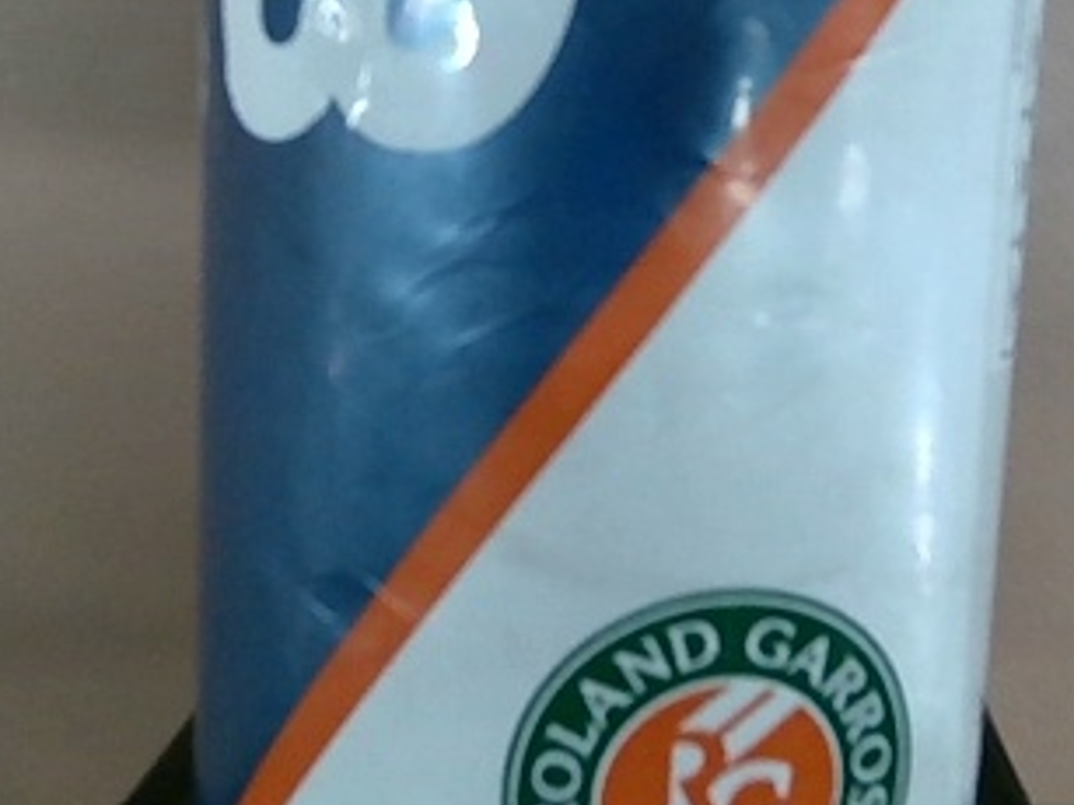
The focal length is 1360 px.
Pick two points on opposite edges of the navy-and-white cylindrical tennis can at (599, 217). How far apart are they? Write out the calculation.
Actual span ≈ 6.1 cm
Edge pixels: (208, 214), (1020, 221)
Apparent span = √((1020 − 208)² + (221 − 214)²) = 812 px
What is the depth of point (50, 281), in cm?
22.1
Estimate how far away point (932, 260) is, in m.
0.095
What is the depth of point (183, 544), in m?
0.227
